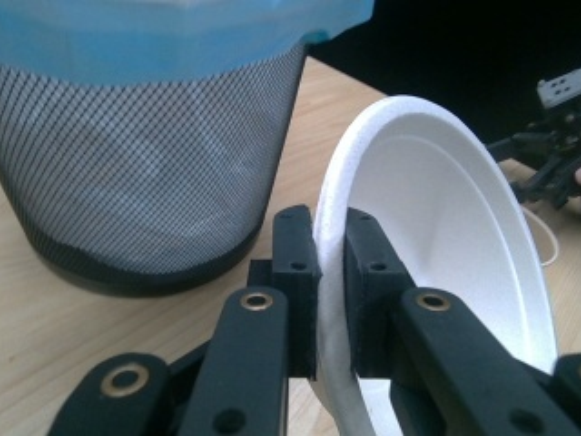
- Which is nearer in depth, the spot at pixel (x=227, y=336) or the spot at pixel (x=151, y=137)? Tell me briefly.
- The spot at pixel (x=227, y=336), I think.
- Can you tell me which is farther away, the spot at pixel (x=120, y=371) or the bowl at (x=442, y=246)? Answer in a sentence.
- The bowl at (x=442, y=246) sits farther back.
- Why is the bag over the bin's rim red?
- The bag over the bin's rim is blue, not red.
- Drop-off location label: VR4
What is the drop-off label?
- VR4
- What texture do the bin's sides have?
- The bin's sides have a fine criss-cross mesh.
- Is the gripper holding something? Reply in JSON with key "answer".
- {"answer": "yes"}
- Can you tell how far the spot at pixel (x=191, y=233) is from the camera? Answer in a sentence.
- The spot at pixel (x=191, y=233) sits about 246 millimetres away.
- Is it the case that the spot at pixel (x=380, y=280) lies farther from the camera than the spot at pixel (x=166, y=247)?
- No
